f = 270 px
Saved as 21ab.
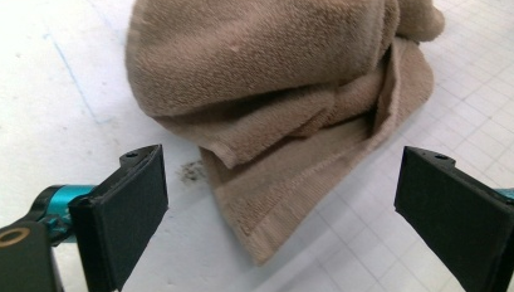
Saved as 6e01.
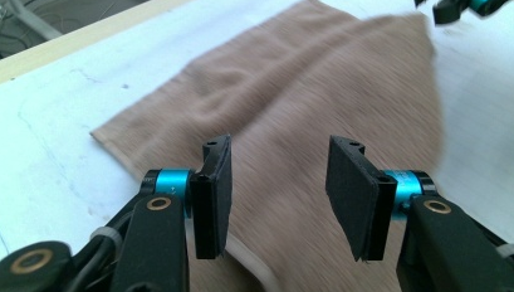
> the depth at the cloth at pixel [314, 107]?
approx. 24.6 centimeters
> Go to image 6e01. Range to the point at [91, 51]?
approx. 31.5 centimeters
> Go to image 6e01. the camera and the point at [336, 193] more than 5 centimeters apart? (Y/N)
Y
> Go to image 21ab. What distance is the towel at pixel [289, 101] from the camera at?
approx. 15.2 centimeters
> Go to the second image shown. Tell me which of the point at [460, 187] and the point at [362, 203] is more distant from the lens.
the point at [460, 187]
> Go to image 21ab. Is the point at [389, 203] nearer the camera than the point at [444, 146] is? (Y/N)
Y
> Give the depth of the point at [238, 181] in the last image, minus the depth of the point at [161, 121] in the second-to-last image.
5.4 centimeters
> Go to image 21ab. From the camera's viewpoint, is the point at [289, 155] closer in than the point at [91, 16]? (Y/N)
Y
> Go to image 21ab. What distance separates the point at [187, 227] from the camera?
approx. 16.1 centimeters
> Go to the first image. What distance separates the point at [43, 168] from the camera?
approx. 17.8 centimeters
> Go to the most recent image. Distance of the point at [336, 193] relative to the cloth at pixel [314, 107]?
approx. 15.6 centimeters
